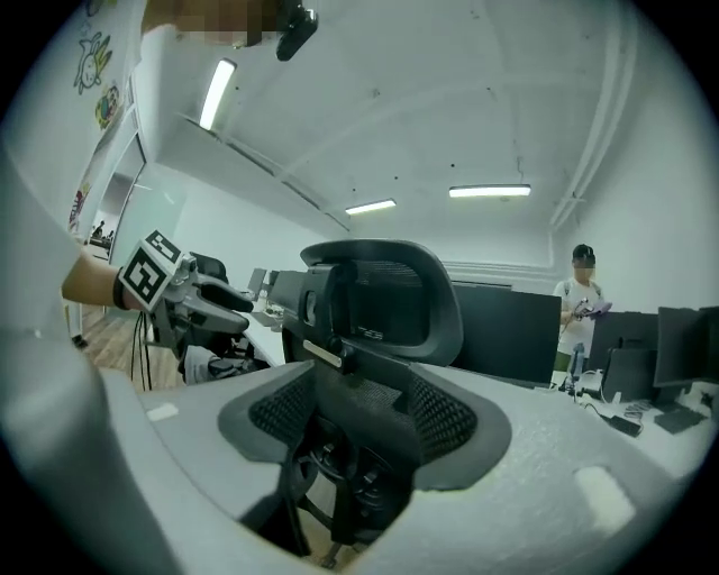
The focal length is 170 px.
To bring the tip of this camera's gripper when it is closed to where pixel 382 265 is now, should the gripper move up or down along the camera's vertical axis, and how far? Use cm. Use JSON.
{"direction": "up", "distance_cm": 7.5}

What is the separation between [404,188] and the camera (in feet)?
9.735

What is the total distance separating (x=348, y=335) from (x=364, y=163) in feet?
10.280

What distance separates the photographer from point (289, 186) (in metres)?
3.339

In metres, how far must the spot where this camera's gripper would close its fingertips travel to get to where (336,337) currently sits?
0.122

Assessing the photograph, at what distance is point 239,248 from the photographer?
2.613 meters

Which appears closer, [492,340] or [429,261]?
[429,261]

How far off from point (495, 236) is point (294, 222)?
13.178ft

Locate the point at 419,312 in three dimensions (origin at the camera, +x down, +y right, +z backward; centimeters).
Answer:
(4.1, 7.9, -21.9)

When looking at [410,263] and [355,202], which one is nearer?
[410,263]

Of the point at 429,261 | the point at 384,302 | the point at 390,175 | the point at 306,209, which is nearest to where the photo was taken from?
the point at 429,261

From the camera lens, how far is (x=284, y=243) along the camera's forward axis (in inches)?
132.35

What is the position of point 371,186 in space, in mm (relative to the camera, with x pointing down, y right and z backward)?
(-1926, 218, -3167)

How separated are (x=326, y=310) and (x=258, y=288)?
79.81 inches

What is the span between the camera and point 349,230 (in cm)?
477.8

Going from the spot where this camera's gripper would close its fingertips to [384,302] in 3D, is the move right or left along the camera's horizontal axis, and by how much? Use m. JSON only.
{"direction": "right", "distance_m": 0.042}

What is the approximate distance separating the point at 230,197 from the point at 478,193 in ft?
12.861

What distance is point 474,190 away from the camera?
1850 mm

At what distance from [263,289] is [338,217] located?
10.677 ft

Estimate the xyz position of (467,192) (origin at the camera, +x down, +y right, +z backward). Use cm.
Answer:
(-122.7, 146.9, -194.1)

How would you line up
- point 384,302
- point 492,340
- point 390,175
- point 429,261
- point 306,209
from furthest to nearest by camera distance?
point 306,209, point 390,175, point 492,340, point 384,302, point 429,261

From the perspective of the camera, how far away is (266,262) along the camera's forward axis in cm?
305.3

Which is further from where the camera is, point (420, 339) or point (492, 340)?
point (492, 340)

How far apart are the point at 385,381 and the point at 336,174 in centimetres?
357.3

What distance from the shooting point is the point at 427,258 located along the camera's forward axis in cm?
19.4

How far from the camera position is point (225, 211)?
2.341m

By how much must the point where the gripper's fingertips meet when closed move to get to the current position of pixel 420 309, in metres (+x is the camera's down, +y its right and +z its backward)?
(-0.017, 0.088, -0.112)
